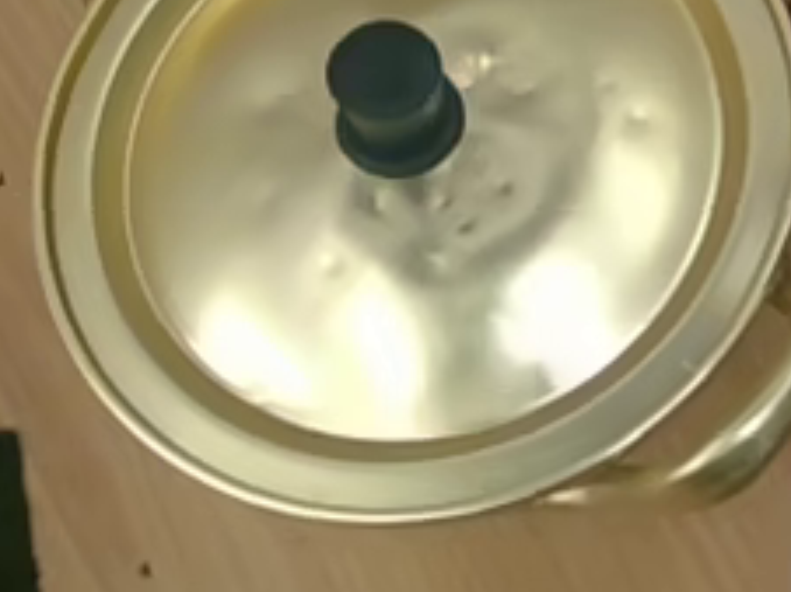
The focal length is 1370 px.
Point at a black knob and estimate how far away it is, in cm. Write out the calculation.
Location: (397, 89)
Edge pixels: (382, 23), (411, 178)
Size in the image = √((411 - 382)² + (178 - 23)²) = 158 px
True size ≈ 3.3 cm
Depth = focal length × true size / size in the image = 1370 × 3.3 / 158 = 28.6 cm
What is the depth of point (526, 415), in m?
0.269
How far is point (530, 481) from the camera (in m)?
0.260
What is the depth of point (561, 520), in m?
0.331
